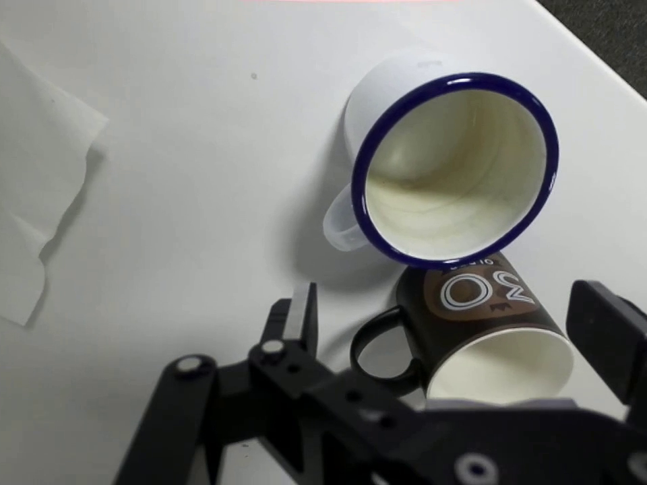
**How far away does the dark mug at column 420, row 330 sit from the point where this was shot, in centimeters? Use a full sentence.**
The dark mug at column 420, row 330 appears at a camera distance of 28.0cm.

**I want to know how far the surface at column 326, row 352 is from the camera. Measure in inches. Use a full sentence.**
From the lens, the surface at column 326, row 352 is about 14.3in away.

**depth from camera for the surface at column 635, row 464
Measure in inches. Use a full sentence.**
The estimated depth of the surface at column 635, row 464 from the camera is 2.6in.

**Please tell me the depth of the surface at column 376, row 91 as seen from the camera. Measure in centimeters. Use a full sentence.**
Along the camera's viewing axis, the surface at column 376, row 91 is 21.6cm out.

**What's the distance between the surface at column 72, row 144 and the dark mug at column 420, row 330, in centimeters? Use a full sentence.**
From the surface at column 72, row 144 to the dark mug at column 420, row 330 it is 21.7cm.

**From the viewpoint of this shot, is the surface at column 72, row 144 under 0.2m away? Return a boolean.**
False

